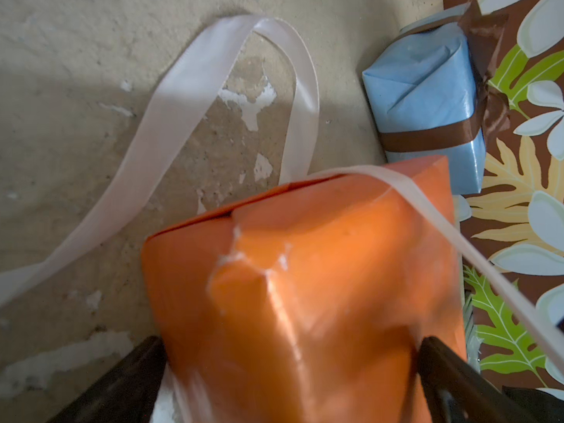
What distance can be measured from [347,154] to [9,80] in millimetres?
192

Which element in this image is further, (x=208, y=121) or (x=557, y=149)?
(x=557, y=149)

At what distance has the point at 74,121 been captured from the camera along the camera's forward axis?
91 millimetres

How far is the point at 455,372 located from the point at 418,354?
0.018m

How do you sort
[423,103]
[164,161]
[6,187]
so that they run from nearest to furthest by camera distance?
[6,187] < [164,161] < [423,103]

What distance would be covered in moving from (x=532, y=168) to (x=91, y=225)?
69.7cm

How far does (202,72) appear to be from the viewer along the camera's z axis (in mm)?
124

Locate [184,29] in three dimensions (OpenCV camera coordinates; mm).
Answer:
(-44, -77, 118)

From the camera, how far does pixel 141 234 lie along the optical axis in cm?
10.4

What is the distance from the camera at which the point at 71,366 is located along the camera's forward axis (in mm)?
89

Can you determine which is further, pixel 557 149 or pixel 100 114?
pixel 557 149

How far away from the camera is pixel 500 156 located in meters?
0.524

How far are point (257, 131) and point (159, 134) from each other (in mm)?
55

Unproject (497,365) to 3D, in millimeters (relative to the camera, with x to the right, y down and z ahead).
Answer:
(486, 322, 568)

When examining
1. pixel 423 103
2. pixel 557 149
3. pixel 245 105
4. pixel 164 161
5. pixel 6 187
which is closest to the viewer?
pixel 6 187

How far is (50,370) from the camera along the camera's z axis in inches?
3.38

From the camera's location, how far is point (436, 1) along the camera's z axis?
1.516 feet

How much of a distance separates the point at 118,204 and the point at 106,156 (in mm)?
17

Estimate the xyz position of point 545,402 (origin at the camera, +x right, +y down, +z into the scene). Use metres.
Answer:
(0.300, 0.202, 0.285)

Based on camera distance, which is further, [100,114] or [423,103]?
[423,103]

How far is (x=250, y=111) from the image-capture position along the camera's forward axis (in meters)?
0.144

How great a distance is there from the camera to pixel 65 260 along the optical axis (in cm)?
8.9

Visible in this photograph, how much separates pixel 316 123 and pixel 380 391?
0.511ft
